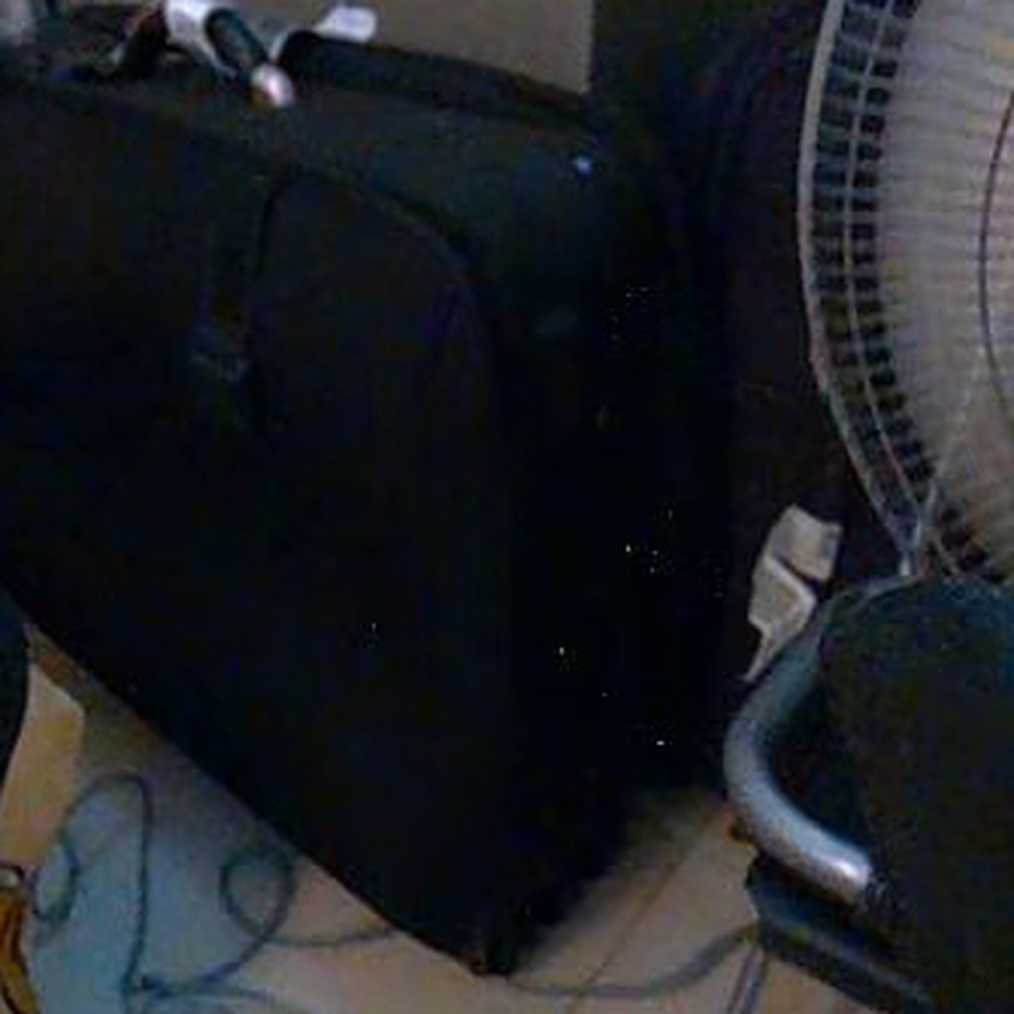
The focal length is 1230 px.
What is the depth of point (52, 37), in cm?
87.3
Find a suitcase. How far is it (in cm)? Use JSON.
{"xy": [313, 398], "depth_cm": 66.8}
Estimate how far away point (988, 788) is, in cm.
7.8
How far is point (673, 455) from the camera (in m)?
0.71
